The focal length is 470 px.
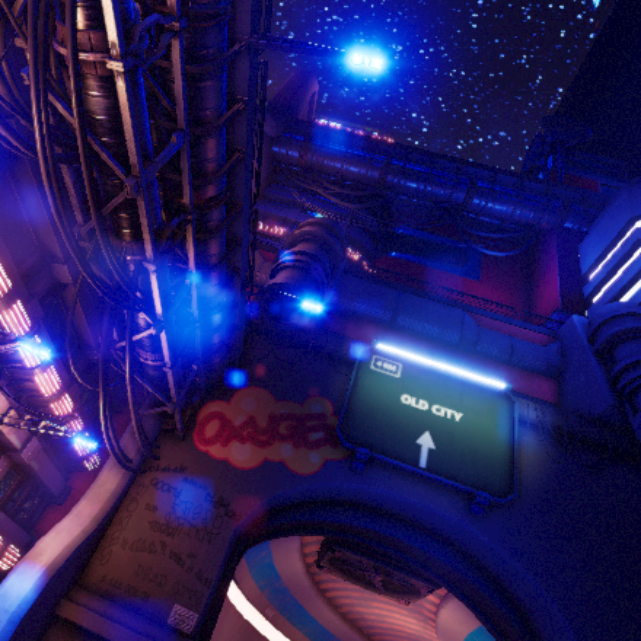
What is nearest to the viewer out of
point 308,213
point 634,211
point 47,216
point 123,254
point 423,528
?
point 123,254

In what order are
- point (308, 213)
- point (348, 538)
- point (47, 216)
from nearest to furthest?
point (47, 216) < point (348, 538) < point (308, 213)

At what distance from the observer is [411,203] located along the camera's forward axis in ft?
157

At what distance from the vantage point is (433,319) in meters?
28.9

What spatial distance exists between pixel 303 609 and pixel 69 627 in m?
24.2

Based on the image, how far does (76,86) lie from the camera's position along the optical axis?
24.3 feet

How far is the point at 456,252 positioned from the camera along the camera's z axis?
157ft

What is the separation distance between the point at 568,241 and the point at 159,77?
4087 centimetres

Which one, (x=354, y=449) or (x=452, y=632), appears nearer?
(x=354, y=449)

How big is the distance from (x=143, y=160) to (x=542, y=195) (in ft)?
144

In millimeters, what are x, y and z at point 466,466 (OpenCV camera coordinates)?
(6078, 6214, 20988)

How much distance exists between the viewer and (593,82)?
206 feet

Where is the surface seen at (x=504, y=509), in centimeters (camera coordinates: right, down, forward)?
(752, 785, 2080)

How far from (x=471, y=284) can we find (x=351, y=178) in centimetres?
1517

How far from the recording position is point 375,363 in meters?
23.6

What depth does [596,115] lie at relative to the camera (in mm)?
63342

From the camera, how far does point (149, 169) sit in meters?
9.94

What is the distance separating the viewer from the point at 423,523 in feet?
70.8

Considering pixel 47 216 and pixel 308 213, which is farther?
pixel 308 213

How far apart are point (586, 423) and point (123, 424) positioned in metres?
22.1

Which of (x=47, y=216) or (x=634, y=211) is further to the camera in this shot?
(x=634, y=211)

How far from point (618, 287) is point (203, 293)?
29282 mm

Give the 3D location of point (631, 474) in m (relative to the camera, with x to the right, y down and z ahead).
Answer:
(13.69, 6.83, 22.93)
